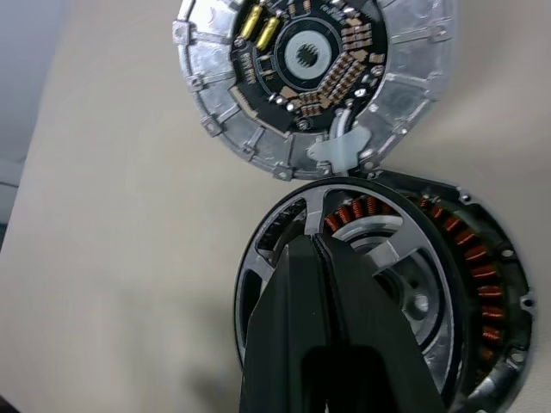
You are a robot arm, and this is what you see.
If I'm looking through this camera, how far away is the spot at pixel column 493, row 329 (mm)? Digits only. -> 100
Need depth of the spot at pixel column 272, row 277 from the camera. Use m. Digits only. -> 0.077
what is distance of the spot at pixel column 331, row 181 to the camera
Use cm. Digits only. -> 11.2
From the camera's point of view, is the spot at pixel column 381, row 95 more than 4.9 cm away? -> yes
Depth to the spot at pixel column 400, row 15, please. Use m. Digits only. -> 0.103
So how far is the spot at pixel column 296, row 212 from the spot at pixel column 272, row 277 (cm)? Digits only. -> 4.6
